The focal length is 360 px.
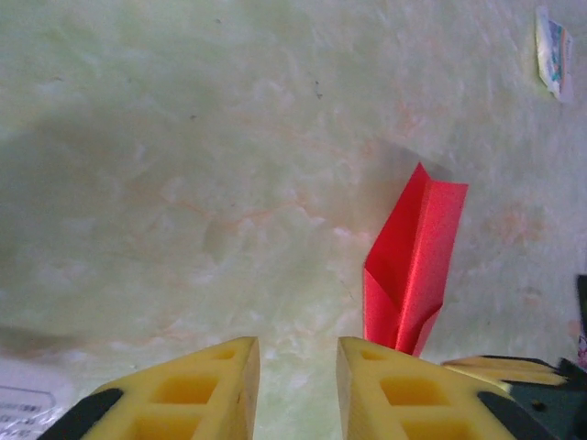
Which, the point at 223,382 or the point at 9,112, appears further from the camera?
the point at 9,112

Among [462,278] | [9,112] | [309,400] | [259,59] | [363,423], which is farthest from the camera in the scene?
[462,278]

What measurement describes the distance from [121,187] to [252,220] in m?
0.063

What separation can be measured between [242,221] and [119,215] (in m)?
0.056

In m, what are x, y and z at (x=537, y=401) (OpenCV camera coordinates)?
(0.125, 0.094, 0.184)

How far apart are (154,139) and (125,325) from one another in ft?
0.253

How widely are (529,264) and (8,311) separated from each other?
48.5 centimetres

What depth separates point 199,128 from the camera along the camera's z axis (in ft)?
0.530

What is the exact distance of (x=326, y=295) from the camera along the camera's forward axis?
0.703 feet

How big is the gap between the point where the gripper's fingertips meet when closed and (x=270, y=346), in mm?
102

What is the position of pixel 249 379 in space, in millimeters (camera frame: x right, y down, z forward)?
(-10, 35, 80)

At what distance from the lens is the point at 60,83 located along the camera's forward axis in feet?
0.420

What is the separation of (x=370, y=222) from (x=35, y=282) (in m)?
0.182

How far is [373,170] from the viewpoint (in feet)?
0.781

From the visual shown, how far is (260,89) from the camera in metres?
0.182

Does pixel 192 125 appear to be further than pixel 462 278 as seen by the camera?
No

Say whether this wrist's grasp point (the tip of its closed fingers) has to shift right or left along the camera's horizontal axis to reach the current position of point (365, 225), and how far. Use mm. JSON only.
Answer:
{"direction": "right", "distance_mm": 46}

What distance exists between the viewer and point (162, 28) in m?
0.150

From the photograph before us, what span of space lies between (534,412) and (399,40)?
240mm

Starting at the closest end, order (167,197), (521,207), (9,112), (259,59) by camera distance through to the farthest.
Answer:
(9,112) < (167,197) < (259,59) < (521,207)

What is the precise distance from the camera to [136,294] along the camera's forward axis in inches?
5.78

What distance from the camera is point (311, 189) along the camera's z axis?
0.204 metres

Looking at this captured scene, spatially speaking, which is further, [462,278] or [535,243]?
[535,243]

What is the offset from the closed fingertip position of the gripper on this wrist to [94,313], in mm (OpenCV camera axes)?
(-78, 6, 42)

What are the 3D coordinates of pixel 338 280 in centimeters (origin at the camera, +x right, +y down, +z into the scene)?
(2.8, 3.7, 22.1)

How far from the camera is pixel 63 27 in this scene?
128 millimetres

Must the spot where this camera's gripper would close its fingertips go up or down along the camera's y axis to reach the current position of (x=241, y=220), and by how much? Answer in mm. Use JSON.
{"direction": "up", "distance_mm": 29}
